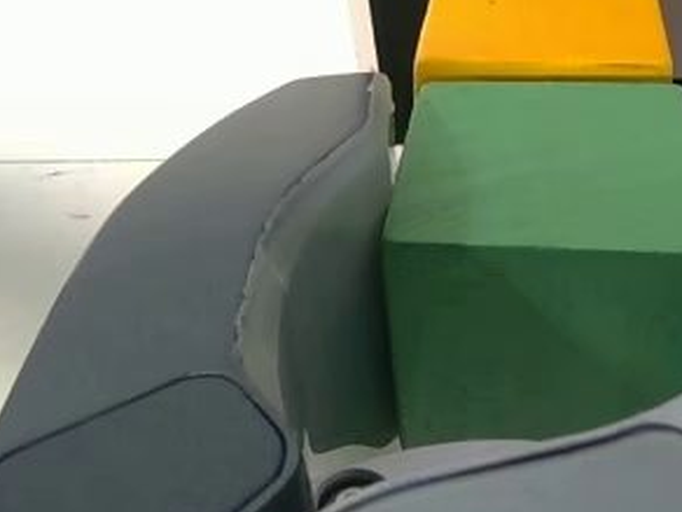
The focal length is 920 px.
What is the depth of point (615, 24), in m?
0.144
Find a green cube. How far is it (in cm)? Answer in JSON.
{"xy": [550, 241], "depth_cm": 10.1}
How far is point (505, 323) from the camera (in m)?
0.107
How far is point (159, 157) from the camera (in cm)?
26.5
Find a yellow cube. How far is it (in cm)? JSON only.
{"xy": [510, 19], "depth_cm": 14.9}
